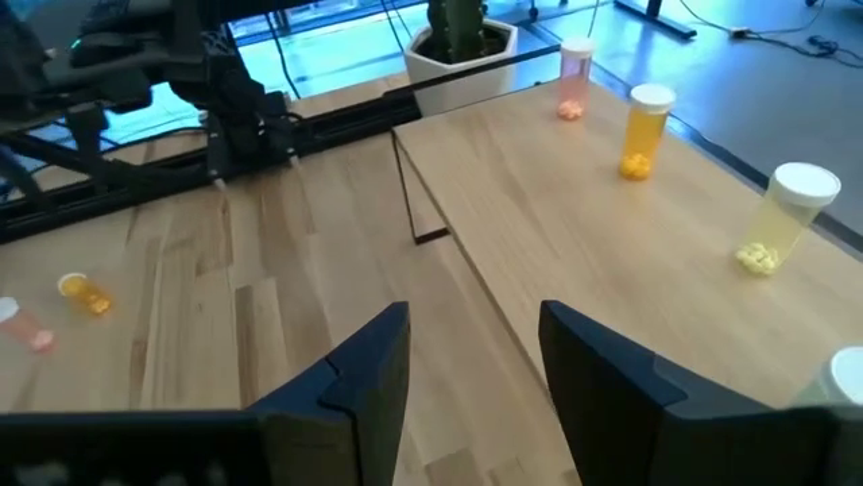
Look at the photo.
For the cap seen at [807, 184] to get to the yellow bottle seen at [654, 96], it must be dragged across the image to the left.
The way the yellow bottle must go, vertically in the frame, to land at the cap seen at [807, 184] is down.
